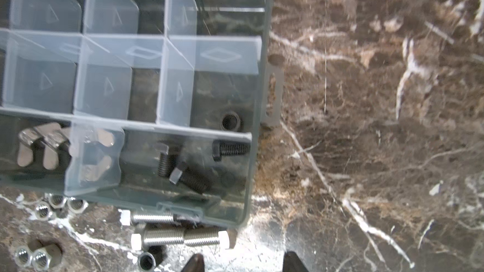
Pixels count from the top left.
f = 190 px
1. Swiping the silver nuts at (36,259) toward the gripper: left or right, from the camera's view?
right
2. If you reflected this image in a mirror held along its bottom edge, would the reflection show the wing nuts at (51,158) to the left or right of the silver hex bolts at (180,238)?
left
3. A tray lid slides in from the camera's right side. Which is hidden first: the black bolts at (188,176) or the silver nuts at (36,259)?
the black bolts
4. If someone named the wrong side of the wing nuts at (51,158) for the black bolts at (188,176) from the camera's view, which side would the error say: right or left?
left
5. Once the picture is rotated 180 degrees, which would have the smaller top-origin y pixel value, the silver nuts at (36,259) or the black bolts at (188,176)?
the silver nuts
